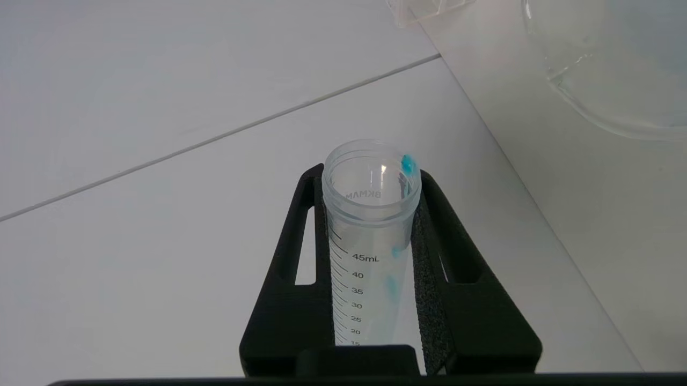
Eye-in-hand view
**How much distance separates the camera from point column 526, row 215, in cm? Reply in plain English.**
The distance between the lens and point column 526, row 215 is 33.6 centimeters.

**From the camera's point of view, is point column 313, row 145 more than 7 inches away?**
Yes.

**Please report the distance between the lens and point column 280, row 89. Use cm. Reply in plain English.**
In this image, the depth of point column 280, row 89 is roughly 42.3 centimeters.

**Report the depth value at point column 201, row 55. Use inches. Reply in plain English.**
From the viewpoint of this photo, point column 201, row 55 is 18.1 inches away.

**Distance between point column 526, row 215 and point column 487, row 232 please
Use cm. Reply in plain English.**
As the crow flies, point column 526, row 215 to point column 487, row 232 is 4.3 centimeters.

